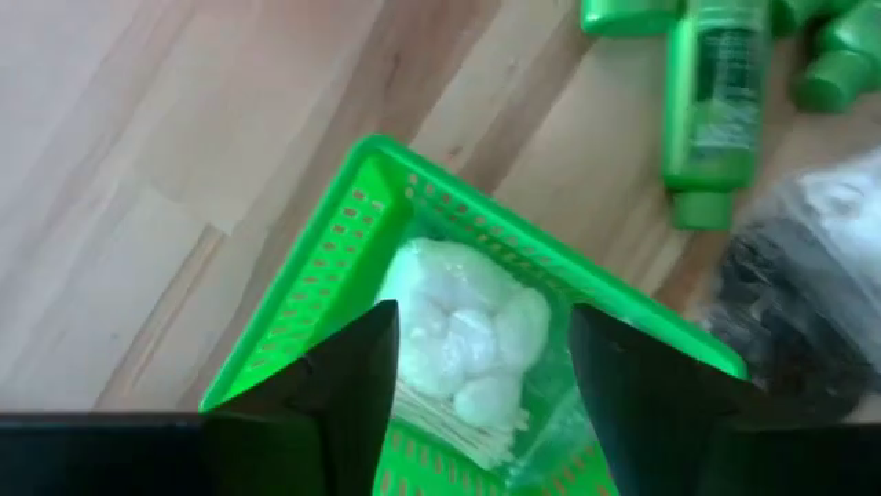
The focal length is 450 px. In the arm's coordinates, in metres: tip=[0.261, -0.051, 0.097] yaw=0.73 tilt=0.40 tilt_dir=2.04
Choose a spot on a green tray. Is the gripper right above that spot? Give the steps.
Green tray: at (324, 277)
Going straight down, the gripper lands at: (451, 306)
Gap right in the image ≈ -0.049 m
Gap up in the image ≈ 0.011 m
Image right, in the arm's axes = (cos(yaw), sin(yaw)) = (cos(0.73), sin(0.73)) = (0.745, 0.667)
Image up, in the arm's axes = (-sin(yaw), cos(yaw)) = (-0.667, 0.745)
Move = gap right × image right + gap up × image up = -0.049 × (0.745, 0.667) + 0.011 × (-0.667, 0.745) = (-0.044, -0.024) m
Target = tip + move = (0.261, -0.051) + (-0.044, -0.024) = (0.217, -0.075) m
Distance to move = √((-0.044)² + (-0.024)²) = 0.050 m
Lined up (within 0.02 m)? 0.050 ≥ 0.02, so no
